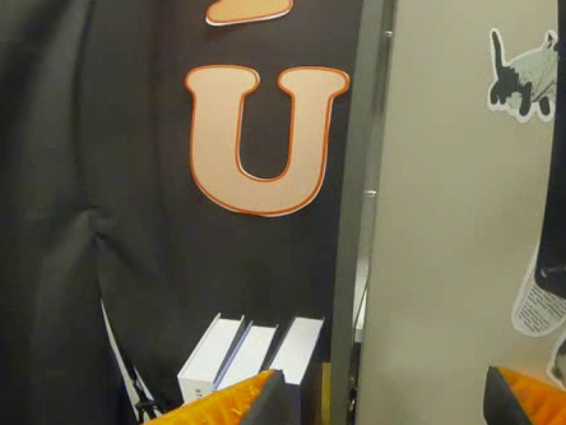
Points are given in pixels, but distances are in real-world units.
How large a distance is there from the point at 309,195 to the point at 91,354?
64.3 centimetres

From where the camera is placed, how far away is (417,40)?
0.227 meters

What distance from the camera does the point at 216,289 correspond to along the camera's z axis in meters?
0.863

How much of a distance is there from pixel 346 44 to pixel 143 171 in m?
0.499

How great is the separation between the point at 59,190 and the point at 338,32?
0.659 metres

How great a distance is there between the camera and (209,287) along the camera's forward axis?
2.842 feet

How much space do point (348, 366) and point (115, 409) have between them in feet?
2.682

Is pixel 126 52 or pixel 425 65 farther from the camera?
pixel 126 52

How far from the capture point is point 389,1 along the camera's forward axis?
25.4cm

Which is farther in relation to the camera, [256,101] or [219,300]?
[219,300]

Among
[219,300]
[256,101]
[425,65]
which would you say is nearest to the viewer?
[425,65]

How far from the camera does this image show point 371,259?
0.288 m

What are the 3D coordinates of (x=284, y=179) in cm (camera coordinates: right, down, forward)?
(0.3, -6.9, 76.0)

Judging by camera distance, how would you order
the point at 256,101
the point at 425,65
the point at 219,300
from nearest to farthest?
1. the point at 425,65
2. the point at 256,101
3. the point at 219,300

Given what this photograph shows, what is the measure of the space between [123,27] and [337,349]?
33.30 inches

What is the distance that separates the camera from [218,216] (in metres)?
0.817

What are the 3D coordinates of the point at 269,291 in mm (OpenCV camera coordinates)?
(-33, 185, 833)

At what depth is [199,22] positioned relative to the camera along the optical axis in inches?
29.66

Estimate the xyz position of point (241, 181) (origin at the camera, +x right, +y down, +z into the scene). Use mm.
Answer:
(-82, -65, 786)

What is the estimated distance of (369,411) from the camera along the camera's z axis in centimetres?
29.9

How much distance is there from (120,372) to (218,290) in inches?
14.47

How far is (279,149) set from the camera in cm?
75.0

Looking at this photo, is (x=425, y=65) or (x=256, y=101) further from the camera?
(x=256, y=101)
